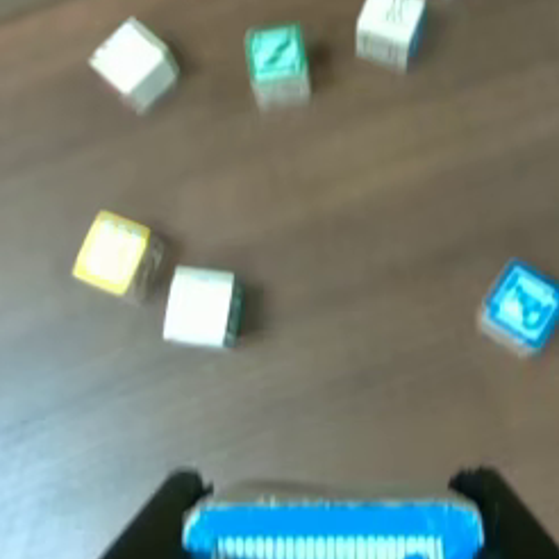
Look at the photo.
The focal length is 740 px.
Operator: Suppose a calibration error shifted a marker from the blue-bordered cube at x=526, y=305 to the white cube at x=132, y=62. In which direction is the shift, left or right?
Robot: Left.
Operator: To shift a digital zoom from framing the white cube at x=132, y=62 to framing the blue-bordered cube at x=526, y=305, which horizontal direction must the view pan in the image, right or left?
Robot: Right.
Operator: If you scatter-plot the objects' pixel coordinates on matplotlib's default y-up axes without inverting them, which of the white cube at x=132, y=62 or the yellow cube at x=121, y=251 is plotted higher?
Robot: The yellow cube.
